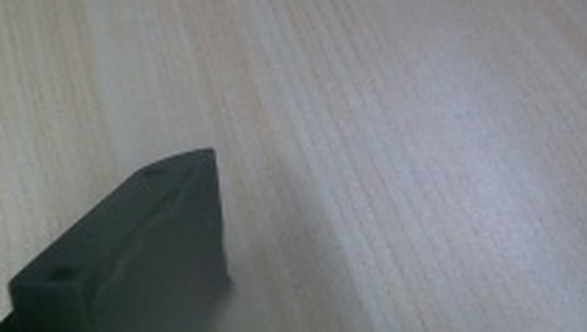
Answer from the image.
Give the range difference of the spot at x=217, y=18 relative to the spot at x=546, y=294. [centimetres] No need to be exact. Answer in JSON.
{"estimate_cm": 4}
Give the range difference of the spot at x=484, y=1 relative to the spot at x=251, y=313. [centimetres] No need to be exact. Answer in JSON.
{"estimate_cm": 2}
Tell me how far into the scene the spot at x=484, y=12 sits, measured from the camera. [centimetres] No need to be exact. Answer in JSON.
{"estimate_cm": 12}
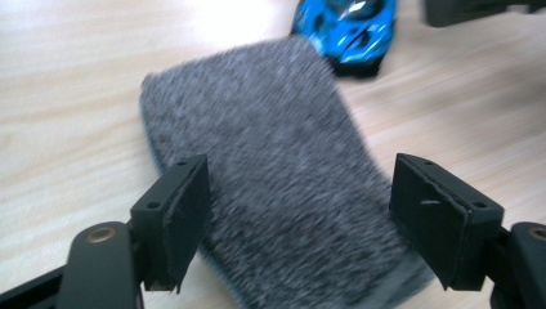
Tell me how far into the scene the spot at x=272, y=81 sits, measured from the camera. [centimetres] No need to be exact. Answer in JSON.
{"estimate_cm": 13}
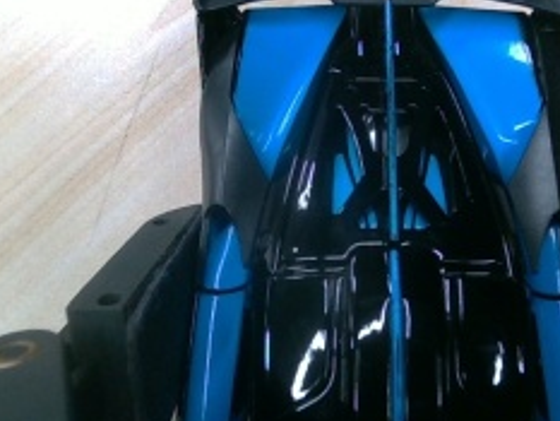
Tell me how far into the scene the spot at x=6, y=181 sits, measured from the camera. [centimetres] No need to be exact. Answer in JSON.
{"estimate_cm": 12}
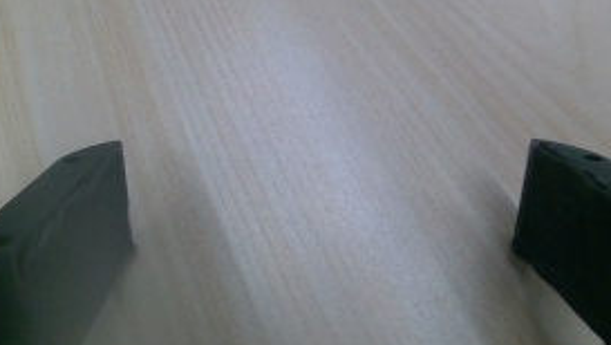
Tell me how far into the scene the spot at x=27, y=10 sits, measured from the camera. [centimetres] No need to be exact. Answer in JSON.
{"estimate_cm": 13}
